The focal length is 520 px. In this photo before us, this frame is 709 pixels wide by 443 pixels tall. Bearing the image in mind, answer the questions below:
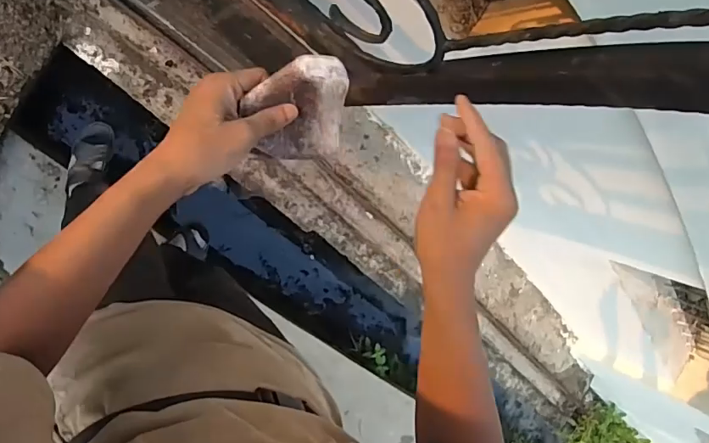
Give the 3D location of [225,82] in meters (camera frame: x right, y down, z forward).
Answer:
(-0.100, -0.110, 0.391)

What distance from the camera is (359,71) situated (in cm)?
64.3

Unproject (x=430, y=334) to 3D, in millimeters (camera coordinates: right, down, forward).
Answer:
(65, 94, 427)

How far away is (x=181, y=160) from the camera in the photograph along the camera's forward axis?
36.5 centimetres

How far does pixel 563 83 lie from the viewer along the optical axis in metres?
0.378

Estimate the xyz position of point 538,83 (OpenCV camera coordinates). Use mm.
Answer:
(154, -110, 398)

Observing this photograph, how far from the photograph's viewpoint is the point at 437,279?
40.1 cm

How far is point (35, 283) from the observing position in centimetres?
32.9

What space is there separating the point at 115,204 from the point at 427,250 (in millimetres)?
236

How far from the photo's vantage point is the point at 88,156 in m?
1.195

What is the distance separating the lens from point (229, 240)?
1.972m

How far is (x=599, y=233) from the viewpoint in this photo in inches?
42.55

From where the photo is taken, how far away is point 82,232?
1.142ft
